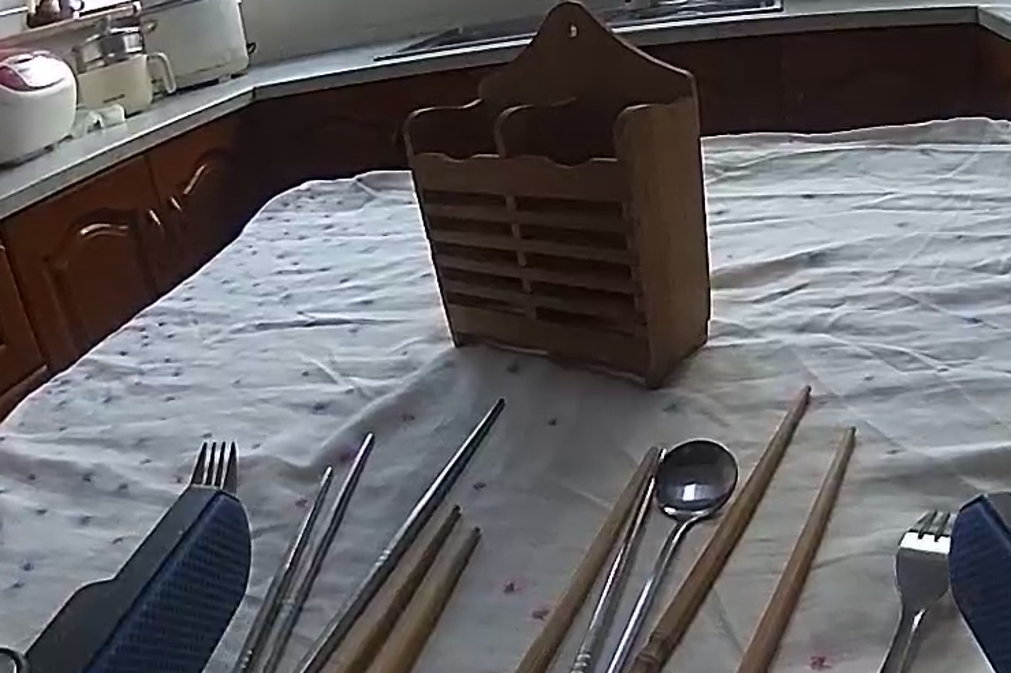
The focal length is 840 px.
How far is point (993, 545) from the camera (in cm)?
9.3
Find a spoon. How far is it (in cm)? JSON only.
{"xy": [660, 571], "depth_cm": 28.9}
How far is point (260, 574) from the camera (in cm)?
31.1
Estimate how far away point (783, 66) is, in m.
1.43
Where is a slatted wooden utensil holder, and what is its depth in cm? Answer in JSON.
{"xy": [564, 202], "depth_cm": 40.9}
